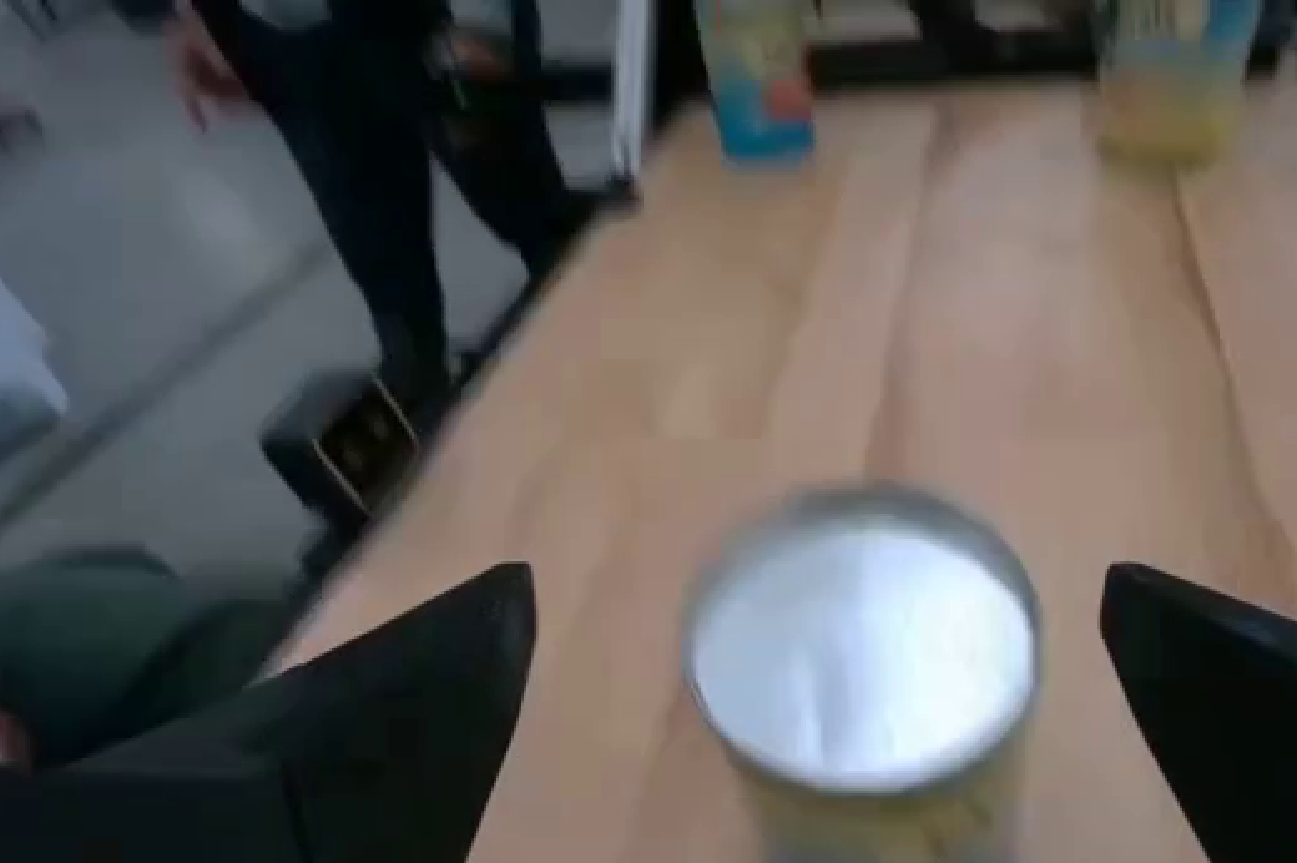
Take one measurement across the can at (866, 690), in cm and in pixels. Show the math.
True span ~ 6.2 cm
Edges: (692, 690), (1036, 690)
Apparent span = 1036 - 692 = 344 px
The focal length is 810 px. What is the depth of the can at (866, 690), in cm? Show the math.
Distance = focal length * true span / apparent span = 810 * 6.2 / 344 = 14.6 cm
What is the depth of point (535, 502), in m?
0.330
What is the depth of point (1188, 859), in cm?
20.4
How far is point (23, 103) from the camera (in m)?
3.070
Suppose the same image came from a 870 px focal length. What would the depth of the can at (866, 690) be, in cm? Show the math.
Distance = focal length * true span / apparent span = 870 * 6.2 / 344 = 15.7 cm
